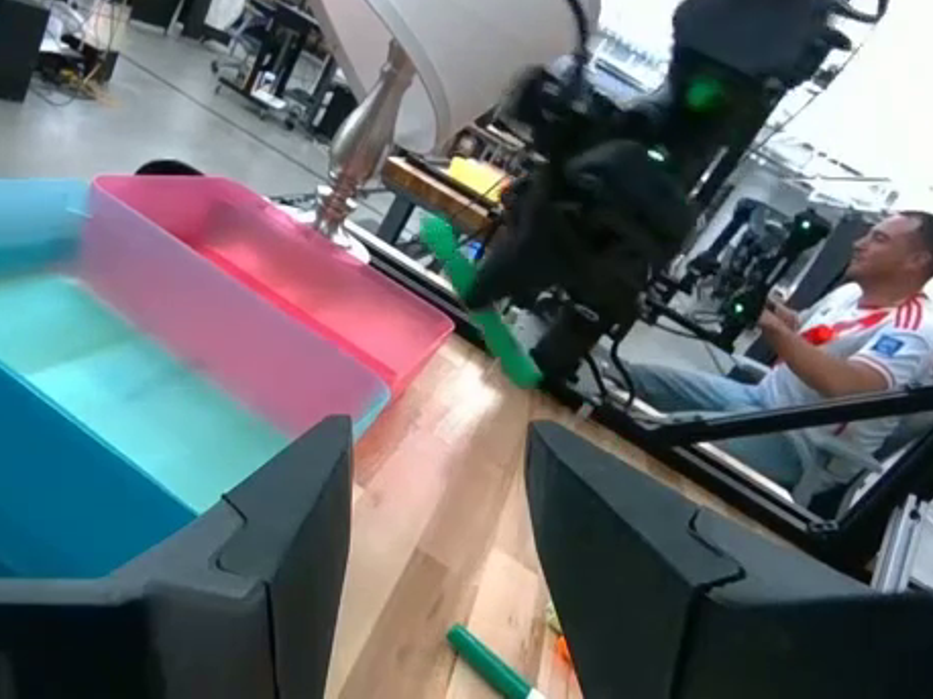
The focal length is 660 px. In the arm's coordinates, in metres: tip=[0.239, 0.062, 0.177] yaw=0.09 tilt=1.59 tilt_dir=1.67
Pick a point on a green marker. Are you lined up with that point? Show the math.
Green marker: at (494, 669)
Where the gripper would land if lowered straight down: below the picture
Gap right in the picture ≈ 0.128 m
Gap up in the picture ≈ 0.154 m
Picture right, in the arm's axes = (cos(yaw), sin(yaw)) = (cos(0.09), sin(0.09)) = (0.996, 0.090)
Picture up, in the arm's axes = (-sin(yaw), cos(yaw)) = (-0.090, 0.996)
Move = gap right · picture right + gap up · picture up = 0.128 · (0.996, 0.090) + 0.154 · (-0.090, 0.996) = (0.114, 0.165) m
New position = tip + move = (0.239, 0.062) + (0.114, 0.165) = (0.353, 0.227) m
Length of the move = √(0.114² + 0.165²) = 0.201 m
Lined up (within 0.02 m)? 0.201 ≥ 0.02, so no
